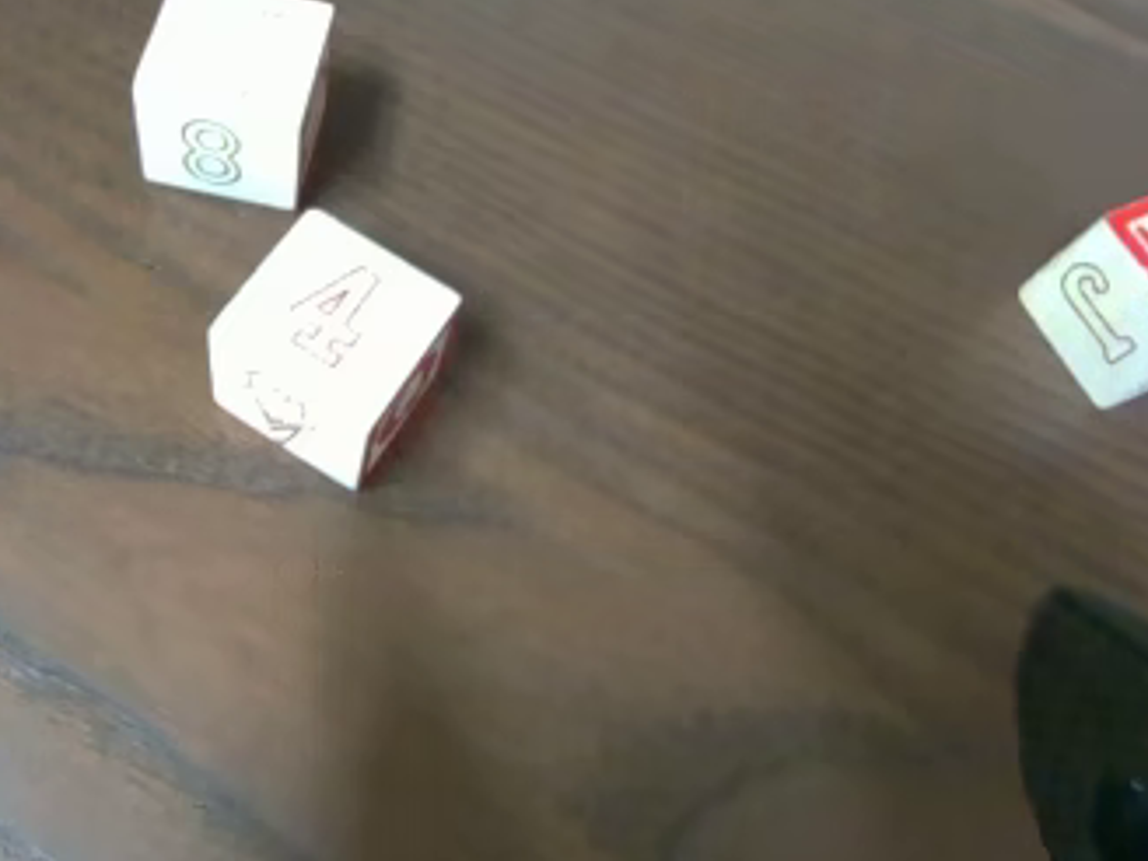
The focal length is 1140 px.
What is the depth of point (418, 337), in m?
0.18
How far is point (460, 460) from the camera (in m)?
0.20
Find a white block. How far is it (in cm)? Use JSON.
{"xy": [229, 85], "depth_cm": 19.6}
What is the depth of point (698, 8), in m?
0.27
